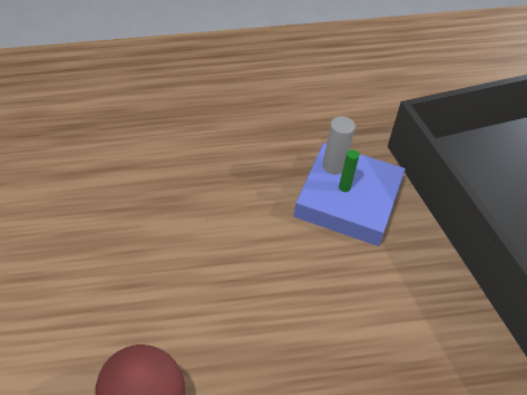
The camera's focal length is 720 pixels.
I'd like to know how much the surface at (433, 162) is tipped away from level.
About 90°.
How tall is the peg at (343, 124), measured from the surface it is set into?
About 4 cm.
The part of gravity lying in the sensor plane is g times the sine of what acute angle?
About 40°.
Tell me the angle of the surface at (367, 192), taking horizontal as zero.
About 0°.
